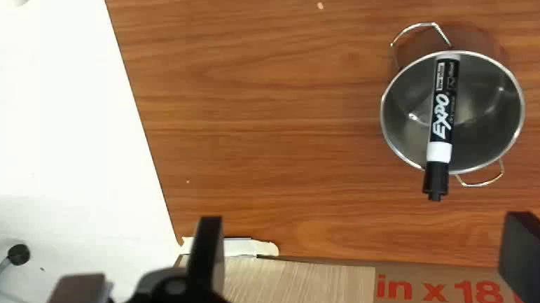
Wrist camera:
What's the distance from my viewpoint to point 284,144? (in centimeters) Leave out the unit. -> 48.4
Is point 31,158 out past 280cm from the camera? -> No
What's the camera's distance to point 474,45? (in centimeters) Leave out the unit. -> 35.6
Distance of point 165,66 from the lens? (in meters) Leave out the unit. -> 0.473
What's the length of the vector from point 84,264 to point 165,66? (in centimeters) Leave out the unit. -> 173.5
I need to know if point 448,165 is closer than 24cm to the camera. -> No
